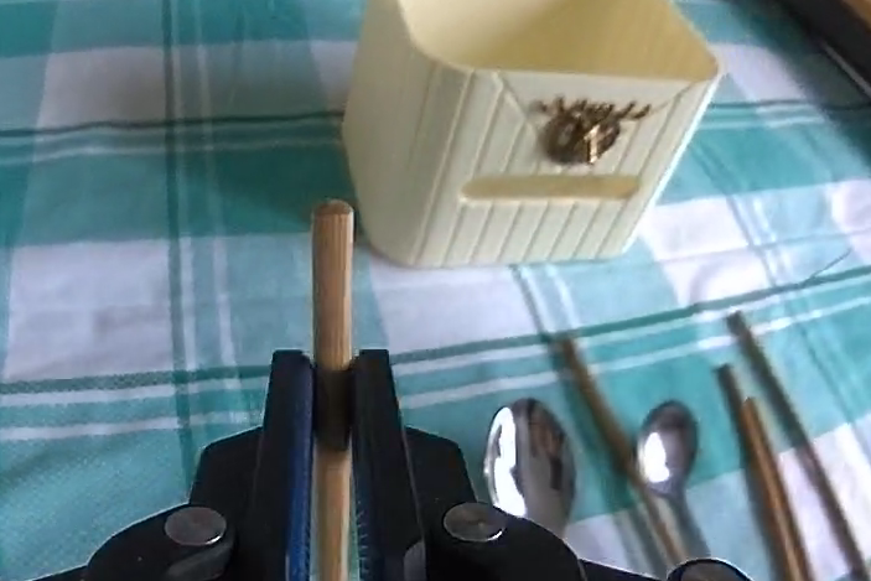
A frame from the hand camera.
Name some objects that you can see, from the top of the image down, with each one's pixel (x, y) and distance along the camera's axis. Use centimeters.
1. metal spoon: [667, 445], 30.5 cm
2. metal spoon: [530, 457], 29.5 cm

